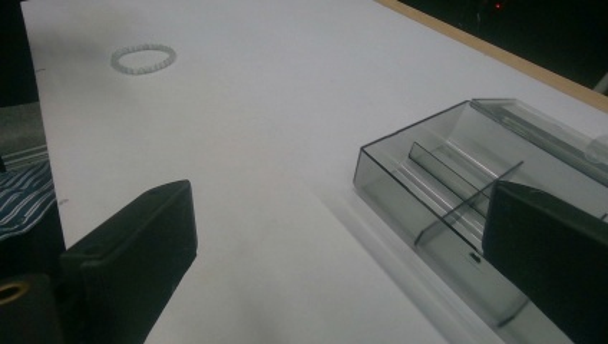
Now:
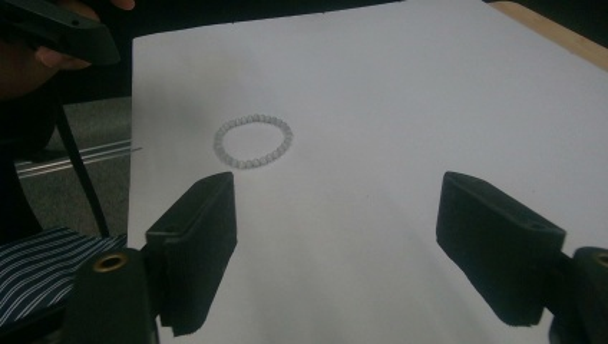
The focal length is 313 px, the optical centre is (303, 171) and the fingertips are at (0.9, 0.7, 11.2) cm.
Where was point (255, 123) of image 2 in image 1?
[145, 51]
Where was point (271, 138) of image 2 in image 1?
[159, 57]
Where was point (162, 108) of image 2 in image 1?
[59, 46]
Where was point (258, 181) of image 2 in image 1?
[151, 82]
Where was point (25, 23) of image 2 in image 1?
out of view
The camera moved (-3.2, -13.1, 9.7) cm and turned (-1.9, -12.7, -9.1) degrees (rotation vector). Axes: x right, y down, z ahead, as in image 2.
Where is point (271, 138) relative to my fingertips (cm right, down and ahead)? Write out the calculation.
Match in image 1: (159, 57)
Lens distortion: small
Without the rotation = (159, 57) rotated by (1.9, 12.7, 9.1) degrees = (254, 38)
Disparity in y = 38 - 138 = -100 px
Pixels from centre = 38 - 171 = -133 px
Depth = (focal length * move down - pixels from centre * move ahead) / disparity = (313 * (-13.1) - (-133) * 9.7) / (-100) = (-4100.3 - (-1290.1)) / (-100) = -2810.2 / (-100) = 28.1 cm
Right of the camera = (x - centre x) * depth / focal length = (271 - 303) * 28.1 / 313 = -2.9 cm
Down from the camera = (y - centre y) * depth / focal length = (138 - 171) * 28.1 / 313 = -3.0 cm
From the fingertips = (right, down, depth) - fingertips = (-2.9, -3.0, 28.1) - (0.9, 0.7, 11.2) = (-3.8, -3.7, 16.9) cm
Between the fingers? no
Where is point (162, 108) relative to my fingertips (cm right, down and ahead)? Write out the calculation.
Match in image 1: (59, 46)
Lens distortion: small
Without the rotation = (59, 46) rotated by (1.9, 12.7, 9.1) degrees = (173, 22)
Disparity in y = 22 - 108 = -86 px
Pixels from centre = 22 - 171 = -149 px
Depth = (focal length * move down - pixels from centre * move ahead) / disparity = (313 * (-13.1) - (-149) * 9.7) / (-86) = (-4100.3 - (-1445.3)) / (-86) = -2655 / (-86) = 30.9 cm
Right of the camera: about -14.0 cm
Down from the camera: about -6.3 cm
From the fingertips = (right, down, depth) - fingertips = (-14.0, -6.3, 30.9) - (0.9, 0.7, 11.2) = (-14.9, -7.0, 19.7) cm
Between the fingers? no
